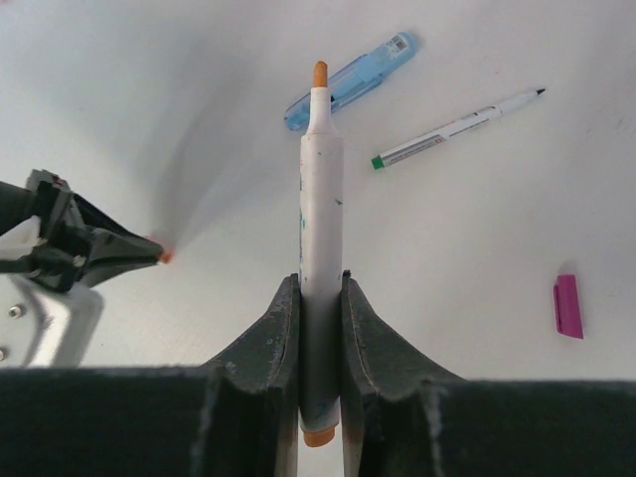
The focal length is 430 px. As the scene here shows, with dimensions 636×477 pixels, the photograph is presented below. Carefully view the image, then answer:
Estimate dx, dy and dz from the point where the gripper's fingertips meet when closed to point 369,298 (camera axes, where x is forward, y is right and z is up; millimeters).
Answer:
(165, 36, -27)

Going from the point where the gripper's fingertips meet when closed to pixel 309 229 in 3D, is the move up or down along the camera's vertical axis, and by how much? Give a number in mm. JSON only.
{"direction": "up", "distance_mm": 20}

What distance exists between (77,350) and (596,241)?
31.4 cm

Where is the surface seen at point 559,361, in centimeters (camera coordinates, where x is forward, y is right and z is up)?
(27.9, 16.0, -8.1)

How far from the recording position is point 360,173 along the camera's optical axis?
331 mm

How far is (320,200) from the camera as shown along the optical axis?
11.8 centimetres

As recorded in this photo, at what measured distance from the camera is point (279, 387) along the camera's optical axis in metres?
0.064

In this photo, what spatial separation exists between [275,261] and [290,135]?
10.3 centimetres

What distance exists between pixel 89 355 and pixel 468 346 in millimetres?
303

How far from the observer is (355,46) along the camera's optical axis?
349 millimetres

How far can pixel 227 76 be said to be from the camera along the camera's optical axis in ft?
1.222

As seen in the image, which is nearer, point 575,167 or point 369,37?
point 575,167

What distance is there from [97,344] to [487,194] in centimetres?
33.4

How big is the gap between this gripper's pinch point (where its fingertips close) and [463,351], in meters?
0.185

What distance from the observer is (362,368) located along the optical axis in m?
0.077

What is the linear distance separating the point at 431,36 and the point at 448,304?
0.209 m

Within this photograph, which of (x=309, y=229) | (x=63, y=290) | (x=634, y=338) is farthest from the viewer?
(x=634, y=338)

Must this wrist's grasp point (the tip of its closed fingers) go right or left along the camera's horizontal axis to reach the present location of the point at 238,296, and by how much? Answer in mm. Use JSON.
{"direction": "left", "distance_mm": 65}

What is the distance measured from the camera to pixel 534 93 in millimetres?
307

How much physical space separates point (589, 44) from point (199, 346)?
0.372m

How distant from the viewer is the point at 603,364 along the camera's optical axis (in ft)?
0.893

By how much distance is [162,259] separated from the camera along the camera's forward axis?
0.358 m

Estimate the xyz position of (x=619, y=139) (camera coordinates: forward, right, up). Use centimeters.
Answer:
(29.1, 21.0, 6.9)

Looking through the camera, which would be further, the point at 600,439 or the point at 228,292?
the point at 228,292

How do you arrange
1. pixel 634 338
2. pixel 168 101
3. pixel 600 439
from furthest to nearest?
pixel 168 101, pixel 634 338, pixel 600 439

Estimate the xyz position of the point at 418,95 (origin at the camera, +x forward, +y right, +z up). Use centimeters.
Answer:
(33.0, 7.8, 11.1)
